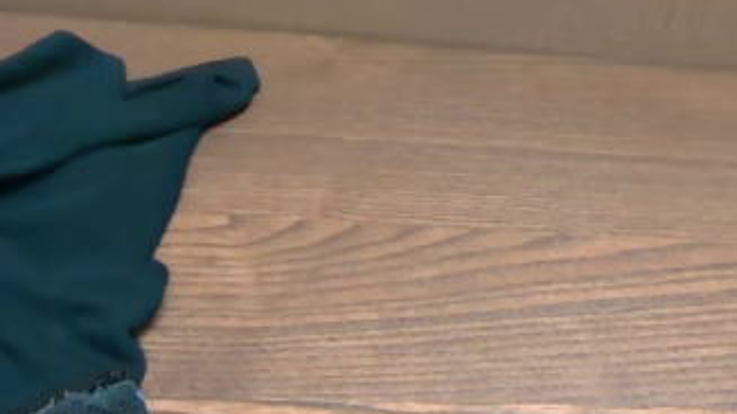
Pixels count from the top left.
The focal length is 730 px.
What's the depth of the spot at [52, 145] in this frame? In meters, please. 0.434
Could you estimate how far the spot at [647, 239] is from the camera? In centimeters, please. 39.7
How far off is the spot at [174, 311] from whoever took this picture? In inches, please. 13.8
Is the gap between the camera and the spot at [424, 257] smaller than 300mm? no
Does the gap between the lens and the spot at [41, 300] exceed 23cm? yes
